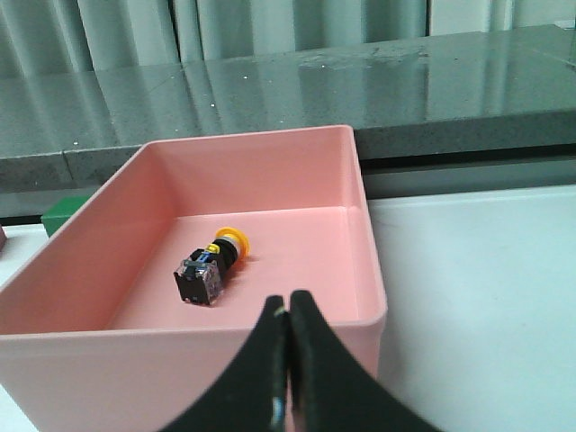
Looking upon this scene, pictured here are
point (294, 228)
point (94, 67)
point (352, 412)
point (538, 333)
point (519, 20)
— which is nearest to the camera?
point (352, 412)

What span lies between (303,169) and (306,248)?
10.2 cm

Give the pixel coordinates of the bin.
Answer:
(229, 364)

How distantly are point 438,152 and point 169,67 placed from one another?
0.76 m

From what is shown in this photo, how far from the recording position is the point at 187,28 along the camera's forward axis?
106.9 centimetres

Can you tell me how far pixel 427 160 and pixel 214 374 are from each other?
1.266 feet

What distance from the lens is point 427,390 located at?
0.976 ft

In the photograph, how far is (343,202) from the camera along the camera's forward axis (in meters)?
0.53

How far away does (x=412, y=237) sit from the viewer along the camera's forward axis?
1.521ft

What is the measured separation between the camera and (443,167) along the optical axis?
528mm

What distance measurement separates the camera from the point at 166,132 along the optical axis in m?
0.57

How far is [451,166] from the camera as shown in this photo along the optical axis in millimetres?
527

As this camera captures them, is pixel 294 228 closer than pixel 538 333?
No

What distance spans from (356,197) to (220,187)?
0.662 feet

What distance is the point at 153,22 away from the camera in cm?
106.2

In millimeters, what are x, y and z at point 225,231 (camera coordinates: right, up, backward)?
(-60, -26, -443)

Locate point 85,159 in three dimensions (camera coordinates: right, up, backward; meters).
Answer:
(-0.241, 0.056, -0.540)

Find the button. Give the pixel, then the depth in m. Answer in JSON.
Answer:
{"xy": [209, 267], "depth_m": 0.388}

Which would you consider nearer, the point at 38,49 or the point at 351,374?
the point at 351,374
